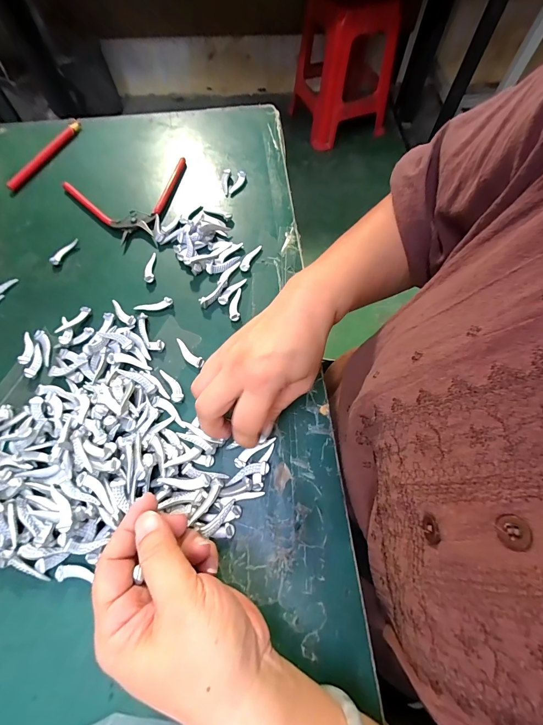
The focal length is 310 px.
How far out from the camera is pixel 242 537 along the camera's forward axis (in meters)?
0.243

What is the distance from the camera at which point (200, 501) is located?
0.800 ft

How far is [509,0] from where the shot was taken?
124.6cm

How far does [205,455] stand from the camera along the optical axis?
0.864 ft

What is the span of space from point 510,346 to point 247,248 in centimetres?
27.9

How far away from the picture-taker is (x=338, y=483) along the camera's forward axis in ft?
0.846

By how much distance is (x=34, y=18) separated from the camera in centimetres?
123.8

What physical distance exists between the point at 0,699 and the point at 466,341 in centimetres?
37.1

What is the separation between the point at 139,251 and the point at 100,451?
223mm

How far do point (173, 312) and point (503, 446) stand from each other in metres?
0.291

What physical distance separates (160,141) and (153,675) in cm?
54.2

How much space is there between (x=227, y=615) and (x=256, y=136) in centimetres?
52.7

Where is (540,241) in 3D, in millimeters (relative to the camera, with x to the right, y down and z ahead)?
(129, -58, 151)

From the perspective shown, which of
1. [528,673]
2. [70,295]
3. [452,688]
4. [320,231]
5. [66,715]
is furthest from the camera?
[320,231]

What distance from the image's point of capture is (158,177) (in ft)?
1.324

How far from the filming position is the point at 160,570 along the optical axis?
0.163 meters

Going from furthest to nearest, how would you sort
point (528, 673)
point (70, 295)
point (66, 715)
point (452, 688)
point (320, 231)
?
point (320, 231), point (70, 295), point (66, 715), point (452, 688), point (528, 673)

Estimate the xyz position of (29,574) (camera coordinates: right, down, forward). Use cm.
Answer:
(-17.9, 15.6, 23.2)

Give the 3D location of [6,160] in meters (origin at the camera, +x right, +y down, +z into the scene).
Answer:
(-0.348, -0.266, 0.414)

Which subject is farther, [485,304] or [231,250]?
[231,250]

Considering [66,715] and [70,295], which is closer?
[66,715]

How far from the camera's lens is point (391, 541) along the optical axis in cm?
19.5

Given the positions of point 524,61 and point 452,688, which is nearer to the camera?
point 452,688
